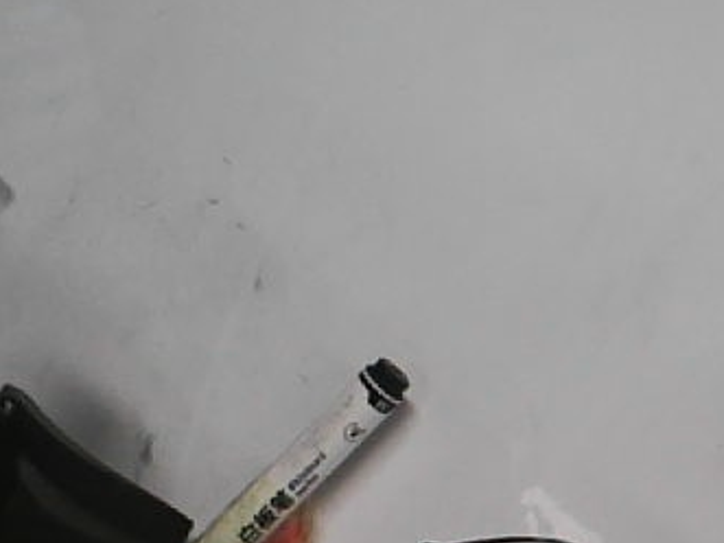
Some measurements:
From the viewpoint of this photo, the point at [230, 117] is 45.3 cm away.
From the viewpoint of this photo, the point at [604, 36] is 34.9 cm away.
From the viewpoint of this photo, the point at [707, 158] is 30.8 cm away.
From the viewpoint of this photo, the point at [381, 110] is 40.1 cm away.
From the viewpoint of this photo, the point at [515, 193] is 34.8 cm away.
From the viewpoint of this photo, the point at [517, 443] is 31.1 cm away.
